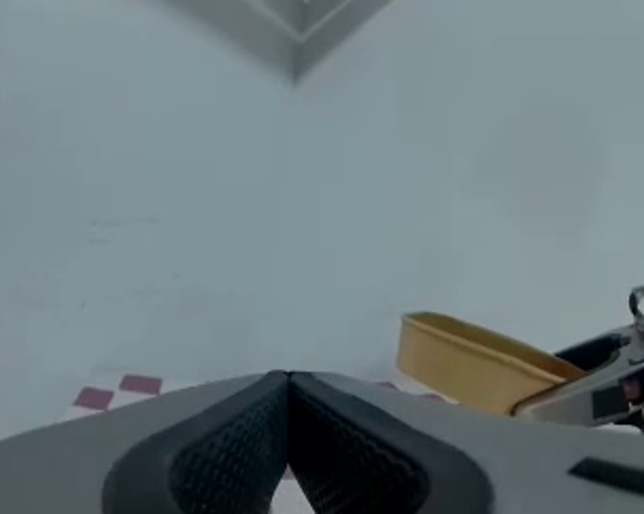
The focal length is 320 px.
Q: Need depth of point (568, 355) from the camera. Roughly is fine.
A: approx. 28 cm
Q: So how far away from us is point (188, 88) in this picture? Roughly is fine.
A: approx. 65 cm
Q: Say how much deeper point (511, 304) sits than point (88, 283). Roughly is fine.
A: approx. 21 cm
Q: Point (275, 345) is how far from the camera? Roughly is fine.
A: approx. 109 cm
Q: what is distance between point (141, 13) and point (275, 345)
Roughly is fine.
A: approx. 103 cm
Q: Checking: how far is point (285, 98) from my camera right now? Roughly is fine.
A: approx. 97 cm
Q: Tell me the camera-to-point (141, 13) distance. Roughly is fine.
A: approx. 49 cm
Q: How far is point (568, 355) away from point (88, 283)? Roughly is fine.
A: approx. 75 cm
